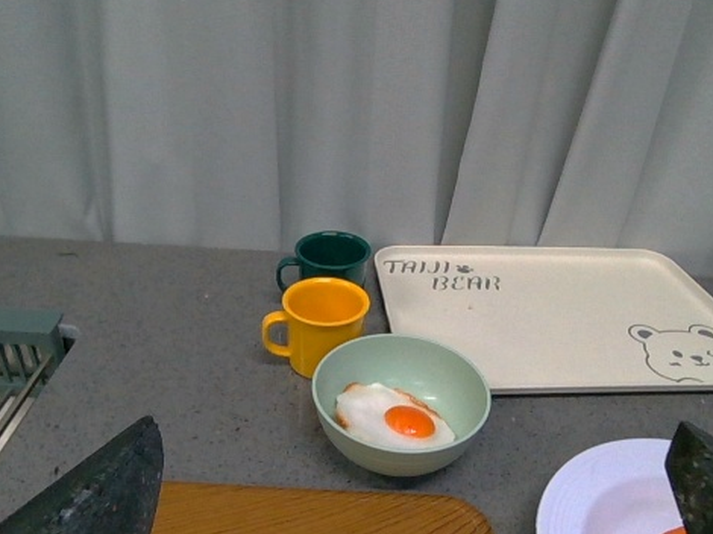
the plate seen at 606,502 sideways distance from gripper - 16.4 cm to the right
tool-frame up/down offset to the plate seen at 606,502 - 24.5 cm down
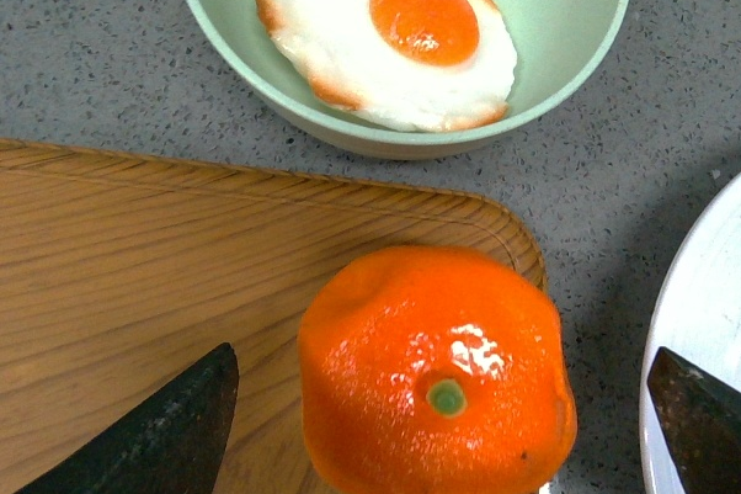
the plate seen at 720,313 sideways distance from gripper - 9.6 cm to the right
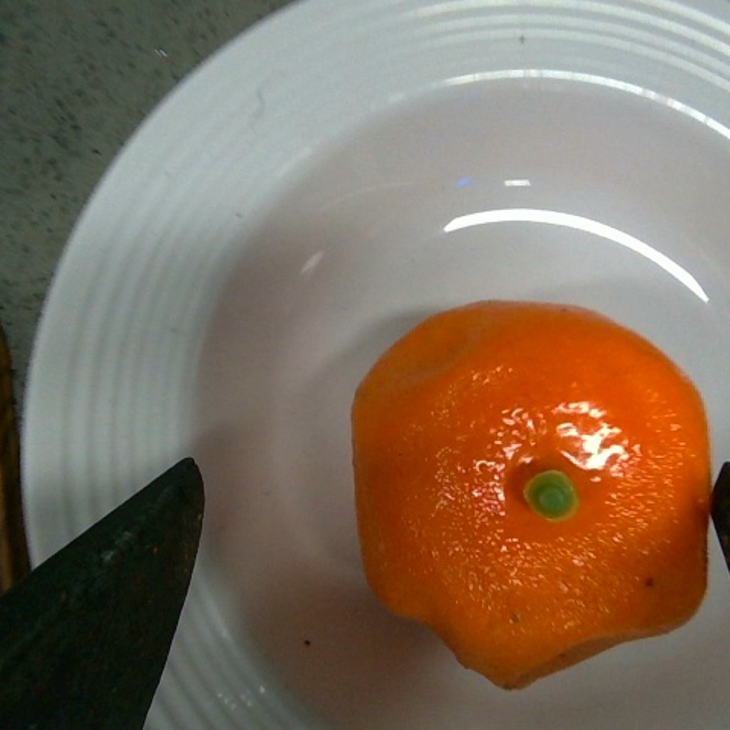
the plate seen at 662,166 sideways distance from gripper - 5.9 cm to the right
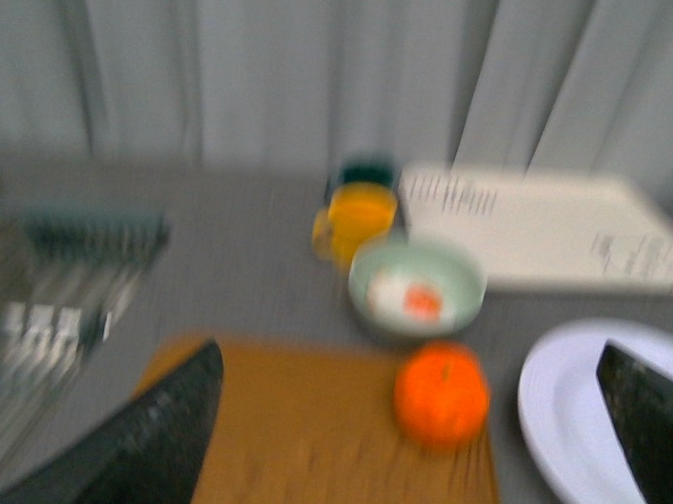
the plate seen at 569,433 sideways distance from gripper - 16.9 cm to the right
